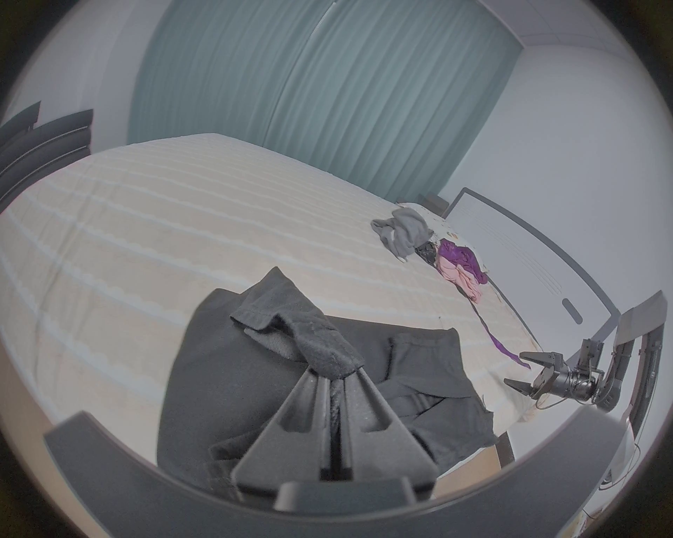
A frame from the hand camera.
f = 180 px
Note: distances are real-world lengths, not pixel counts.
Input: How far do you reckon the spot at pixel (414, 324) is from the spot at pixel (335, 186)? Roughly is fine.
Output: 80 centimeters
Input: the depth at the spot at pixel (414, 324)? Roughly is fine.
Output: 32 centimeters
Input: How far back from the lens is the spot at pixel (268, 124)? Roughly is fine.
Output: 117 centimeters
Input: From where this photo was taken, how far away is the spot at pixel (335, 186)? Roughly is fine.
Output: 90 centimeters
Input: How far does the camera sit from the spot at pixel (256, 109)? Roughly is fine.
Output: 107 centimeters
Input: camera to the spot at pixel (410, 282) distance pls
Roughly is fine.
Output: 44 centimeters
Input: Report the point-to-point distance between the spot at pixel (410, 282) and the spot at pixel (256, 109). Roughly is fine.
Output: 166 centimeters
